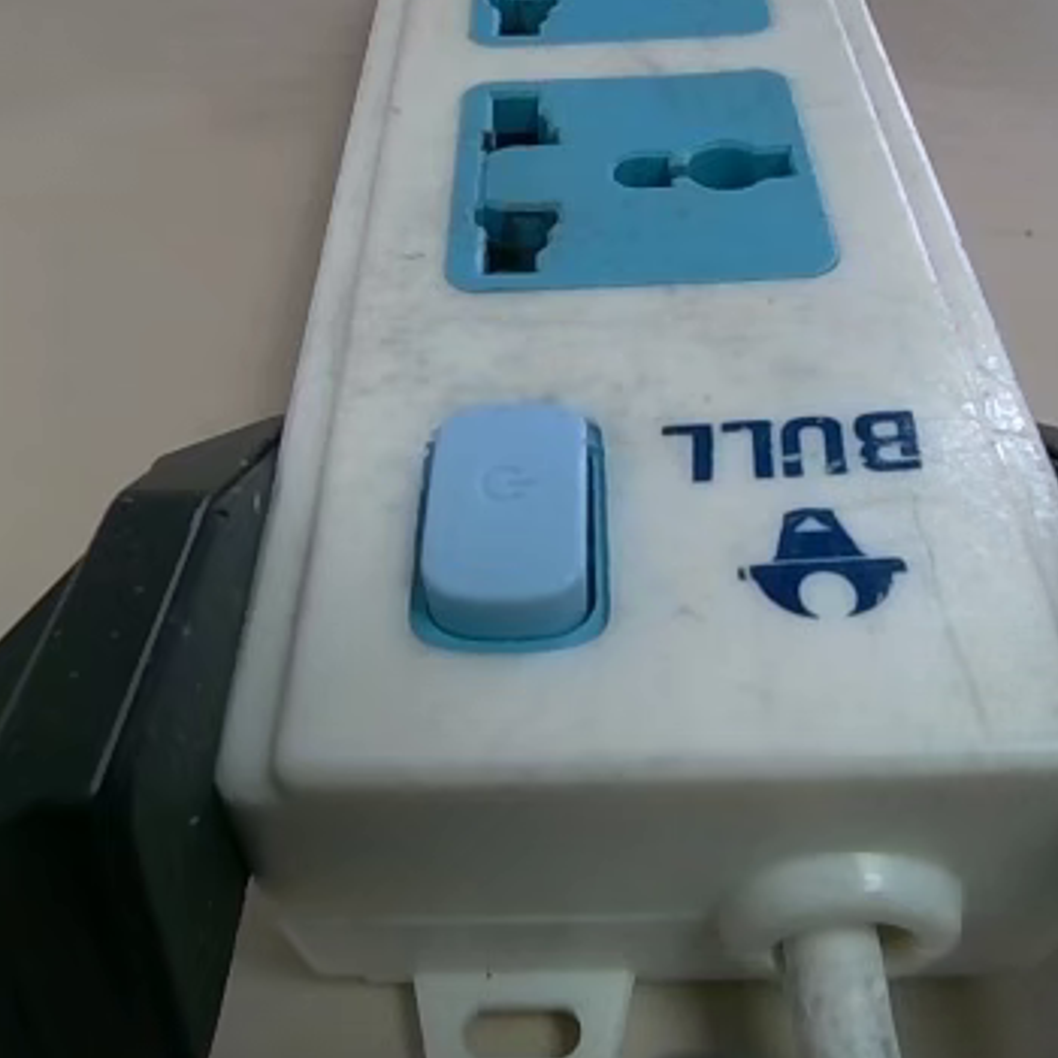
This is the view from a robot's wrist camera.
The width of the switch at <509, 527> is 1.1cm.
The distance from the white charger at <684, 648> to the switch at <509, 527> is 1.3cm.
